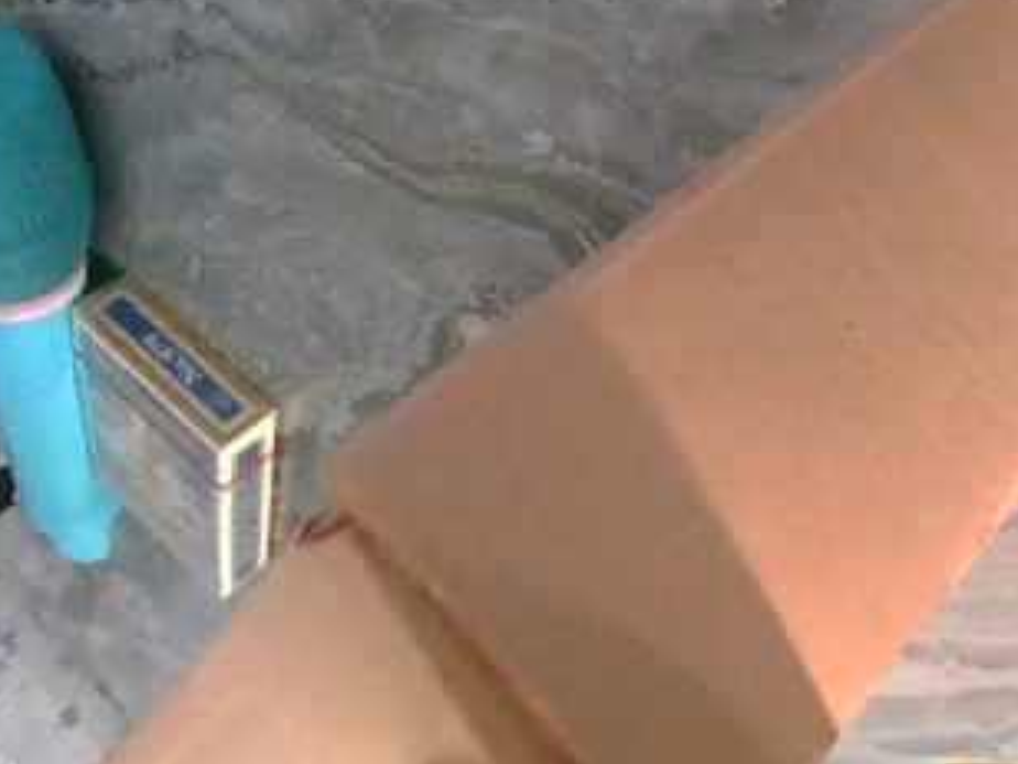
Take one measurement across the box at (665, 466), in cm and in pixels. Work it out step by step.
Physical size ≈ 4.5 cm
Opposite edges: (491, 336), (902, 643)
Apparent size = sqrt((902 - 491)^2 + (643 - 336)^2) = 513 px
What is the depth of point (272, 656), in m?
0.102
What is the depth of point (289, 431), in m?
0.339
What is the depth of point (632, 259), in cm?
10.9
